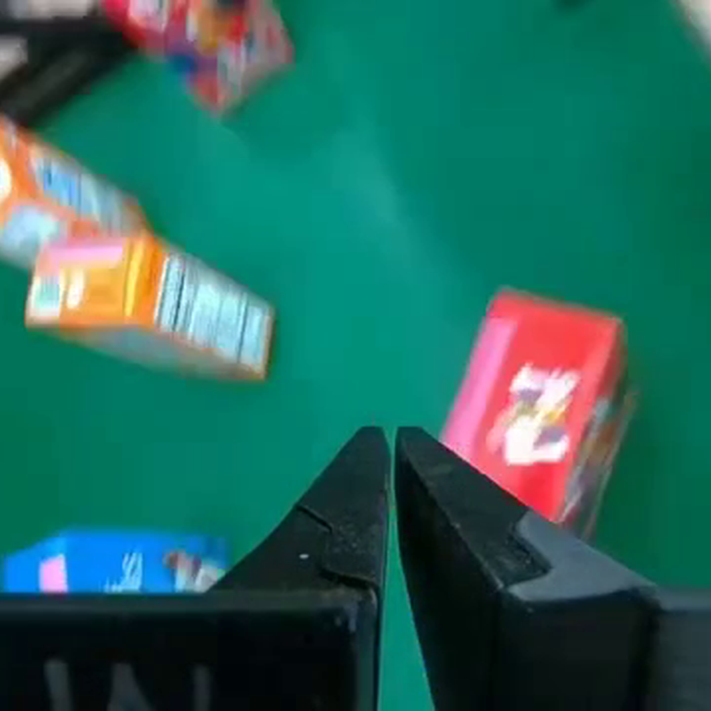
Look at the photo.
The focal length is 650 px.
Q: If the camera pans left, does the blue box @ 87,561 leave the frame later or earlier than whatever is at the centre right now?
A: Later.
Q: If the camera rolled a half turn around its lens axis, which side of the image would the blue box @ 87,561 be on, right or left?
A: Right.
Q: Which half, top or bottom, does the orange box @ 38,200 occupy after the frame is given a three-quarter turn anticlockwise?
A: Top.
